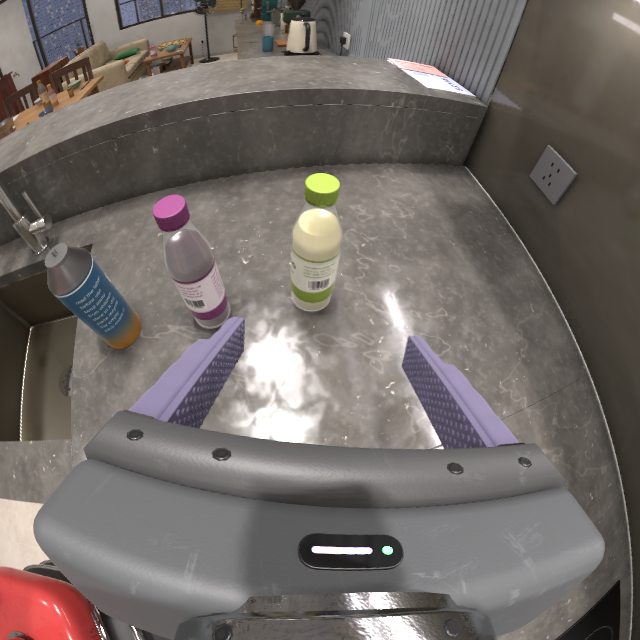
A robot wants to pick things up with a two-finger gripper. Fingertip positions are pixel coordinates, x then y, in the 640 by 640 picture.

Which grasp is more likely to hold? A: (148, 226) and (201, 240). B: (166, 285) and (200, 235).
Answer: A

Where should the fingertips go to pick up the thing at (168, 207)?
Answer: [[152, 239], [201, 217]]

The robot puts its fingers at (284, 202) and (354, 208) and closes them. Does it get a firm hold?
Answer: Yes

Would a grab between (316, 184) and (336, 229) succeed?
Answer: Yes

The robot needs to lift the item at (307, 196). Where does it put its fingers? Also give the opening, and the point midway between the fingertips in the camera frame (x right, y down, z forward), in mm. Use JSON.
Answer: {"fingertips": [[294, 203], [346, 208]], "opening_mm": 54, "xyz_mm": [0, -119, 308]}

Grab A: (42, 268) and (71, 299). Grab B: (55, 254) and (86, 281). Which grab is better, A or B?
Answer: B

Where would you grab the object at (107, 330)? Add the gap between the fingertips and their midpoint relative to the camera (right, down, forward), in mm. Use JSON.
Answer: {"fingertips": [[44, 268], [99, 255]], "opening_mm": 87, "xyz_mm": [-286, -66, 272]}

